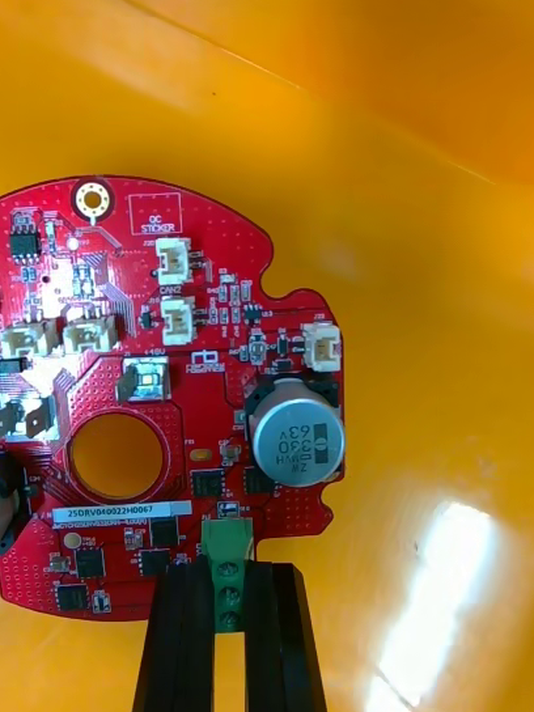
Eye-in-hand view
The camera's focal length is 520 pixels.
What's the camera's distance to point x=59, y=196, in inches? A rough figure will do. 4 inches.
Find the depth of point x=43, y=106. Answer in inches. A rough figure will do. 5 inches.
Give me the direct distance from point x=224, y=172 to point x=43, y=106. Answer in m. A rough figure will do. 0.05 meters.
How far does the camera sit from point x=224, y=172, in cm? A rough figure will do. 13 centimeters.
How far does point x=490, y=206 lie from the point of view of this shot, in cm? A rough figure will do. 15 centimeters.
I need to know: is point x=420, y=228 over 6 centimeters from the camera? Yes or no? Yes.
